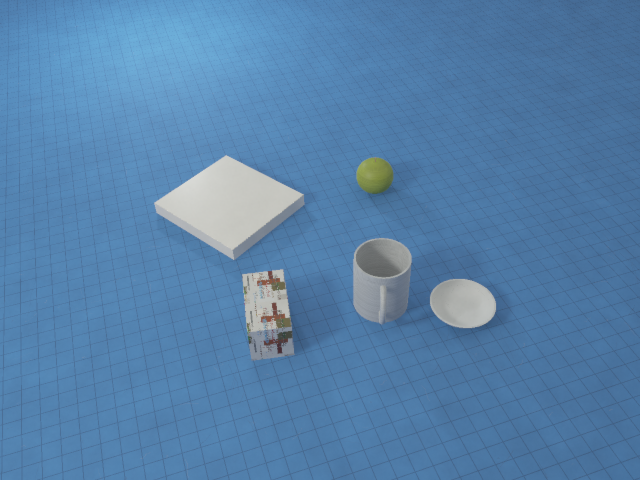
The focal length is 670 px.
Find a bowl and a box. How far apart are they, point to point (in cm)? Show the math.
Bowl: pixel (462, 303), depth ≈ 109.7 cm
Box: pixel (267, 315), depth ≈ 100.3 cm
Offset across the image ≈ 31.4 cm
Depth offset = 109.7 - 100.3 = 9.4 cm
Distance = sqrt(offset across the image^2 + depth offset^2) = sqrt(31.4^2 + 9.4^2) = 32.8 cm
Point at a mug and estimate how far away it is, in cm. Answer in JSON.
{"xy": [381, 289], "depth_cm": 101.0}
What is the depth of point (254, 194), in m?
1.28
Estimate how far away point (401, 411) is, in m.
0.96
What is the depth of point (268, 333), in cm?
99.0
